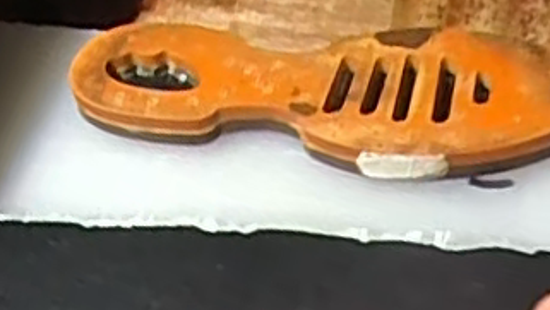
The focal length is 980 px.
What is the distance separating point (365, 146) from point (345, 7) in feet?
0.662

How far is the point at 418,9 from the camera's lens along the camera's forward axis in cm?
67.2

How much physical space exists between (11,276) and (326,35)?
0.274 m

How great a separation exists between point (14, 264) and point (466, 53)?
0.267 meters

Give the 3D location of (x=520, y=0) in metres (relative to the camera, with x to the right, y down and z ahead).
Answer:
(0.167, -0.105, 0.662)

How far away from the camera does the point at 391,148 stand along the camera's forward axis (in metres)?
0.504

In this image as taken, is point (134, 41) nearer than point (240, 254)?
No

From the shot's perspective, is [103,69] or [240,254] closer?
[240,254]

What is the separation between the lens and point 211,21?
27.29 inches

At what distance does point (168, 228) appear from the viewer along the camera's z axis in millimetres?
512

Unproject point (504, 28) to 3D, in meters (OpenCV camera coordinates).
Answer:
(0.153, -0.084, 0.650)

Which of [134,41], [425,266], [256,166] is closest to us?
[425,266]

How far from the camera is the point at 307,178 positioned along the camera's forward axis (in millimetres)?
522

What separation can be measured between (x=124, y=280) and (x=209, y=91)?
0.394 ft

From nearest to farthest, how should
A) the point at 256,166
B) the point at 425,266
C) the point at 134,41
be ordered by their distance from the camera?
the point at 425,266, the point at 256,166, the point at 134,41

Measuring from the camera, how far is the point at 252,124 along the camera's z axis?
1.787 ft

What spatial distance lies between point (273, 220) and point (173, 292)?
0.207 ft

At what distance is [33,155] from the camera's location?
565 mm

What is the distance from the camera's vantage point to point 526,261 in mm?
477

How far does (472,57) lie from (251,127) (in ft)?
0.425

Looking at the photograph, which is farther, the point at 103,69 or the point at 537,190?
the point at 103,69

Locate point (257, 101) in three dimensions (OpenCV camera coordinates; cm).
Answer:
(-0.9, -2.9, 53.7)

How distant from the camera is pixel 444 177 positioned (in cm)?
50.5
